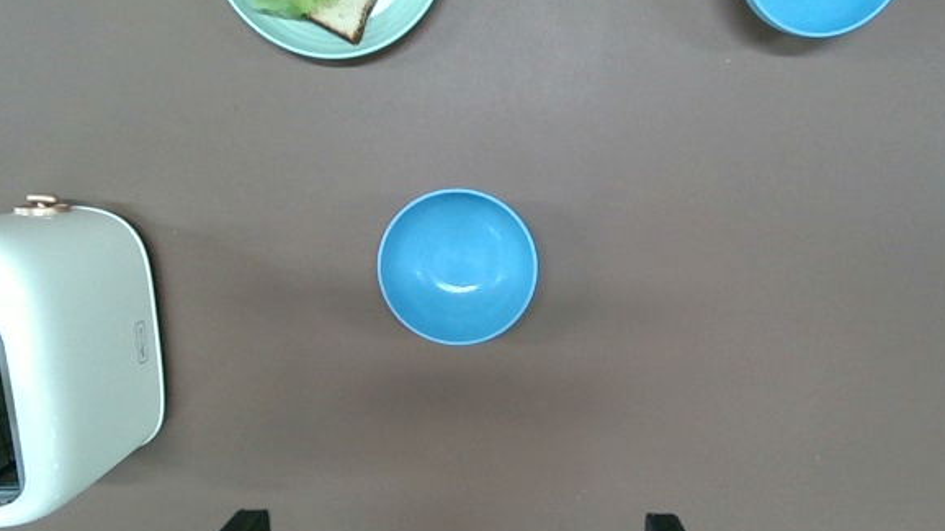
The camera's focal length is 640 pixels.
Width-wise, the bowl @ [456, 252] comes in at 5.3in.
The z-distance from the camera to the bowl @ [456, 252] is 22.6in.
